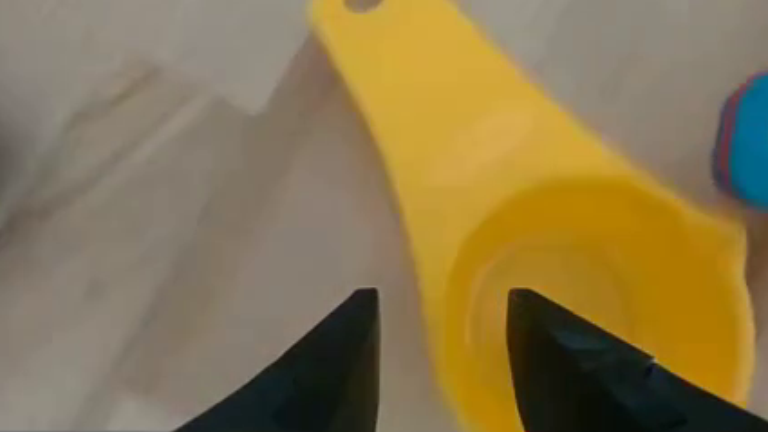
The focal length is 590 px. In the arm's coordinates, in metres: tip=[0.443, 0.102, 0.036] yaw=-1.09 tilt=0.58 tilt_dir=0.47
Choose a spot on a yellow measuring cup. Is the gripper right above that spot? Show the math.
Yellow measuring cup: at (533, 214)
Where the gripper would land: (447, 311)
Error right in the picture ≈ 0.019 m
Error up in the picture ≈ 0.022 m
Picture right, in the arm's axes = (cos(yaw), sin(yaw)) = (cos(-1.09), sin(-1.09)) = (0.462, -0.887)
Picture up, in the arm's axes = (-sin(yaw), cos(yaw)) = (0.887, 0.462)
Move = error right * picture right + error up * picture up = 0.019 * (0.462, -0.887) + 0.022 * (0.887, 0.462) = (0.028, -0.007) m
New position = tip + move = (0.443, 0.102) + (0.028, -0.007) = (0.471, 0.095) m
Distance to move = sqrt(0.028^2 + (-0.007)^2) = 0.029 m
Lined up (within 0.02 m)? 0.029 >= 0.02, so no
